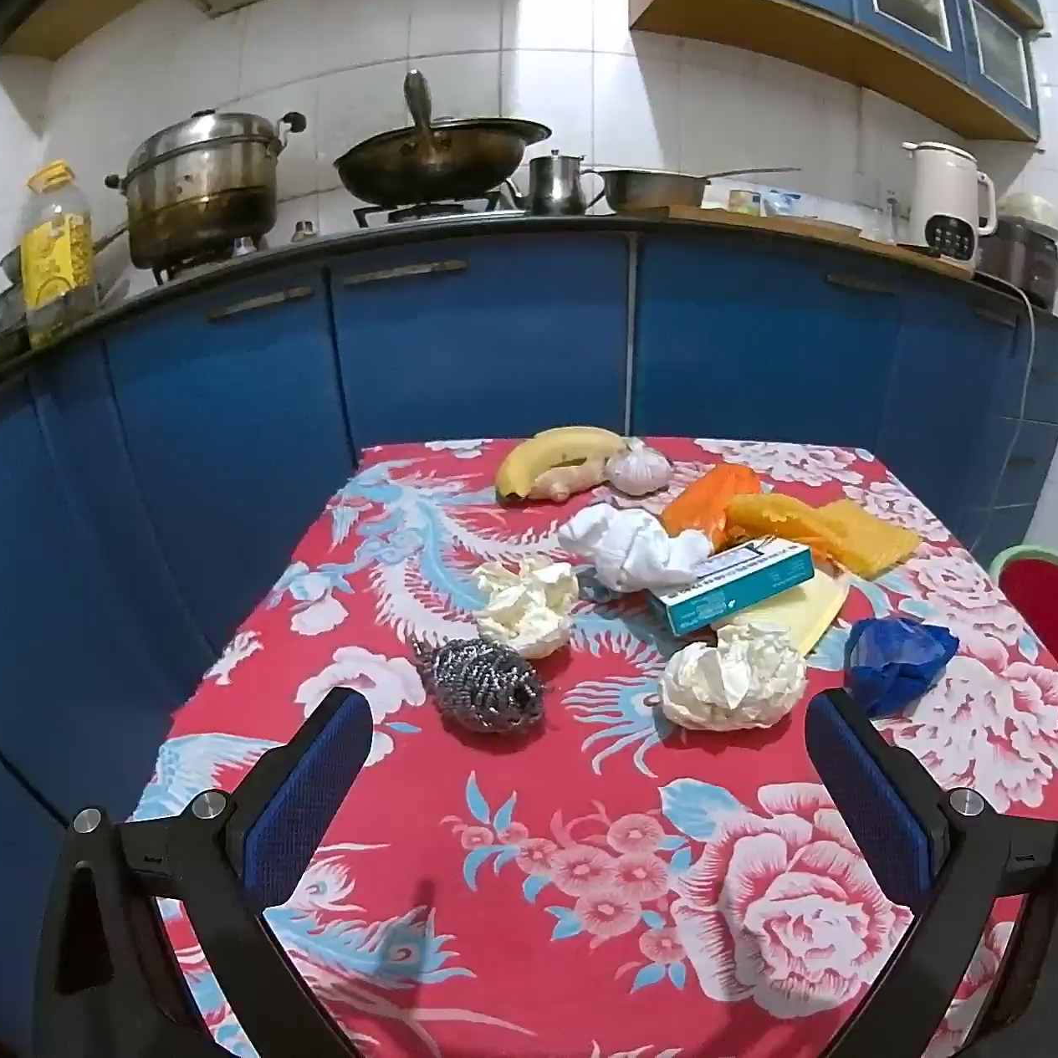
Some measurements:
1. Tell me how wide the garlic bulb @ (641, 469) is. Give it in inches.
Around 1.8 inches, I'd say.
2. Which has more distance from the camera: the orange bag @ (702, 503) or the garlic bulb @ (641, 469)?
The farther one is the garlic bulb.
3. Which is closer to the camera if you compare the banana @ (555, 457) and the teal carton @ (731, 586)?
Looks like the teal carton.
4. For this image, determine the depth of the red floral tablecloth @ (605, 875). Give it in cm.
Maybe 17.3 centimeters.
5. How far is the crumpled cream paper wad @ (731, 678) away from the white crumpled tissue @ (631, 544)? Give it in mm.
Around 100 millimeters.
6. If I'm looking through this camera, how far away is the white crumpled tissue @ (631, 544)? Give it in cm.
The depth is 28.2 centimeters.
